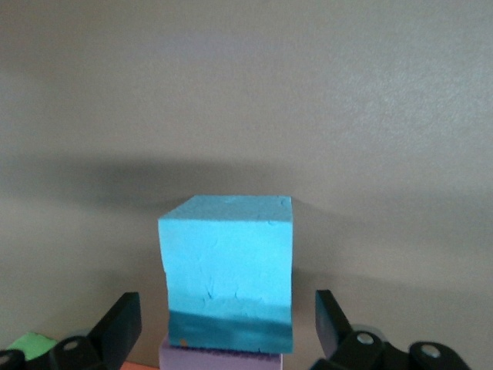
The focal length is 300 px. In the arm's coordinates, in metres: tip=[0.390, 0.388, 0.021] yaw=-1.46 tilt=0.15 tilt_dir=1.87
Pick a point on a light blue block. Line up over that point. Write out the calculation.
Light blue block: pixel (226, 244)
Where the gripper would land: (228, 294)
Offset right in the image ≈ 0.006 m
Offset up in the image ≈ 0.040 m
Image right, in the arm's axes = (cos(yaw), sin(yaw)) = (cos(-1.46), sin(-1.46)) = (0.111, -0.994)
Image up, in the arm's axes = (-sin(yaw), cos(yaw)) = (0.994, 0.111)
Move = offset right × image right + offset up × image up = 0.006 × (0.111, -0.994) + 0.040 × (0.994, 0.111) = (0.040, -0.002) m
Goal = tip + move = (0.390, 0.388) + (0.040, -0.002) = (0.430, 0.386) m
Length of the move = √(0.040² + (-0.002)²) = 0.040 m
Lined up before the move (within 0.02 m)? 0.040 ≥ 0.02, so no
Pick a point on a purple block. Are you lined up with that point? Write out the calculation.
Purple block: pixel (173, 358)
Where the gripper would land: (228, 294)
Offset right in the image ≈ -0.019 m
Offset up in the image ≈ -0.015 m
Image right, in the arm's axes = (cos(yaw), sin(yaw)) = (cos(-1.46), sin(-1.46)) = (0.111, -0.994)
Image up, in the arm's axes = (-sin(yaw), cos(yaw)) = (0.994, 0.111)
Move = offset right × image right + offset up × image up = -0.019 × (0.111, -0.994) + (-0.015) × (0.994, 0.111) = (-0.017, 0.017) m
Goal = tip + move = (0.390, 0.388) + (-0.017, 0.017) = (0.373, 0.405) m
Length of the move = √((-0.017)² + 0.017²) = 0.024 m
Lined up (within 0.02 m)? 0.024 ≥ 0.02, so no
